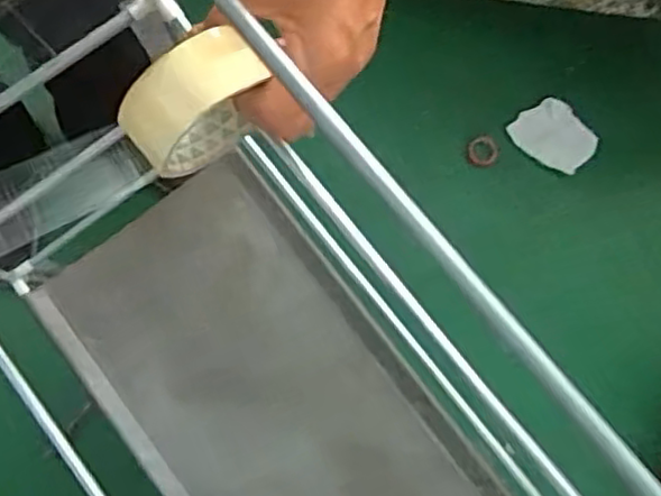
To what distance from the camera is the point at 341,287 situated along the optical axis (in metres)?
0.83

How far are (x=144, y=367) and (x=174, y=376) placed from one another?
0.03 meters

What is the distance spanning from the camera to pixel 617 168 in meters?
1.39

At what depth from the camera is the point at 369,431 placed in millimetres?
827

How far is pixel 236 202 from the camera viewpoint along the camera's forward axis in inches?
32.40

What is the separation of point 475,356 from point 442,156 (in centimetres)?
41.5

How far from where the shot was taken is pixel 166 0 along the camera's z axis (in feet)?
1.57

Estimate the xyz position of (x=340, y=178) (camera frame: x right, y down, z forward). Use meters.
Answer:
(0.014, -0.112, 1.140)

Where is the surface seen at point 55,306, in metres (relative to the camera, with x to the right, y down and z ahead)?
(-0.297, 0.059, 0.802)

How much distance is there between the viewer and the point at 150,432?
801 millimetres

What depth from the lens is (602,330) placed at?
1.37 meters

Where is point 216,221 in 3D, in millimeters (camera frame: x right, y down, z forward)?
(-129, -33, 822)

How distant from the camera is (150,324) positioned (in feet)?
2.66

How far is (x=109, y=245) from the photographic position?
0.80 meters
